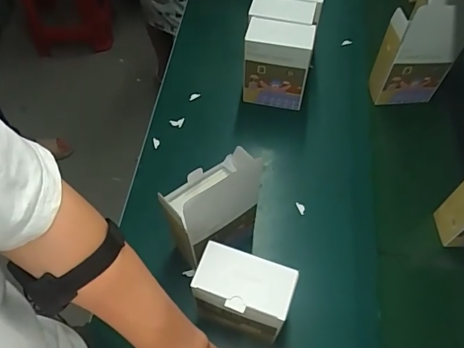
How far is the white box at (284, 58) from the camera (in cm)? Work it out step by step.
Edges: (282, 21), (269, 106)
Real size: about 16.8 cm
Apparent size = sqrt((282 - 269)^2 + (106 - 21)^2) = 86 px
Focal length: about 410 px
Depth = focal length * real size / apparent size = 410 * 16.8 / 86 = 80.1 cm
